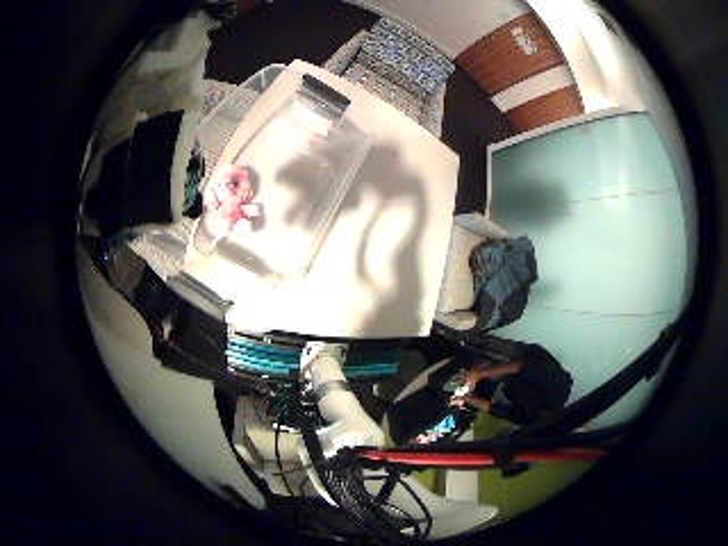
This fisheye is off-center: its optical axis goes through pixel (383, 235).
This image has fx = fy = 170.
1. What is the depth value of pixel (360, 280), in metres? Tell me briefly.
Roughly 0.48 metres from the viewpoint.
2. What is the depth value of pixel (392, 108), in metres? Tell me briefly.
Roughly 0.58 metres from the viewpoint.
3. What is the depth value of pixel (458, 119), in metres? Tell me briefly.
Roughly 2.22 metres from the viewpoint.
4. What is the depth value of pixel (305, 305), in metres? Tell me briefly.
Roughly 0.40 metres from the viewpoint.
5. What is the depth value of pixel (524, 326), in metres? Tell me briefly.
Roughly 1.39 metres from the viewpoint.
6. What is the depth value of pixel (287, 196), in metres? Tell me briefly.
Roughly 0.38 metres from the viewpoint.
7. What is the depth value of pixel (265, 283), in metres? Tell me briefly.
Close to 0.28 metres.
